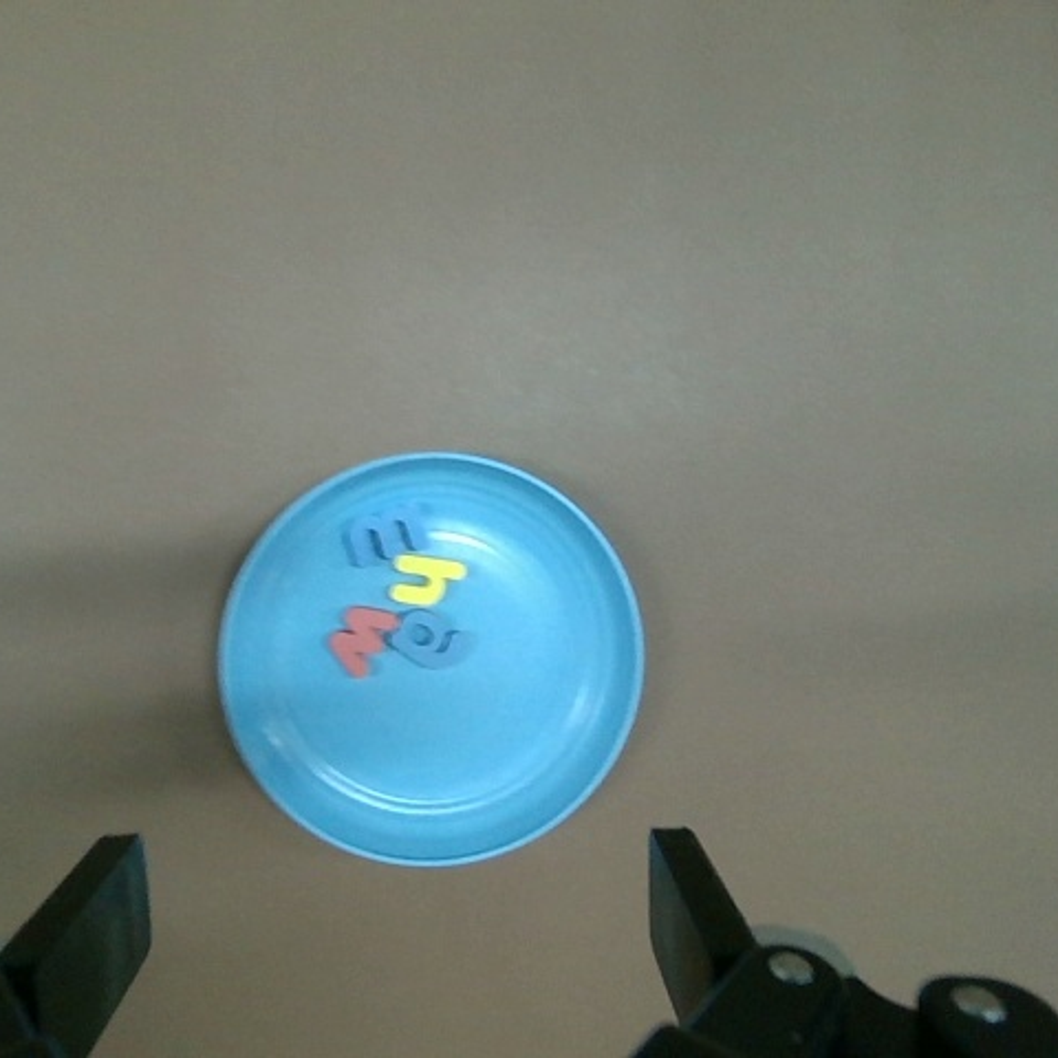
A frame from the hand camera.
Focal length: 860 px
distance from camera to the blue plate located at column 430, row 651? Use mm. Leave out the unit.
414
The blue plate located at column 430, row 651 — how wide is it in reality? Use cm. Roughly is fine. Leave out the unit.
20
